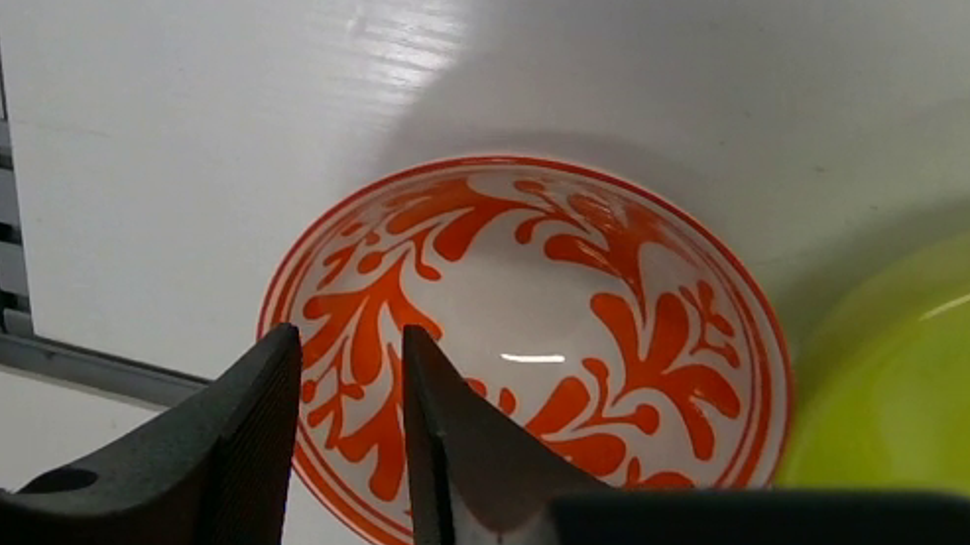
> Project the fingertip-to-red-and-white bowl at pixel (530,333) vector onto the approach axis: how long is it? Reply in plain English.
Ignoring sideways offset, the red-and-white bowl at pixel (530,333) is ahead of the fingertips along the approach axis by 3 cm.
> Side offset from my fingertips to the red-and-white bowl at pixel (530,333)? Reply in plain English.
Lining my fingers up with the red-and-white bowl at pixel (530,333) takes a sideways move of 5 cm to the right.
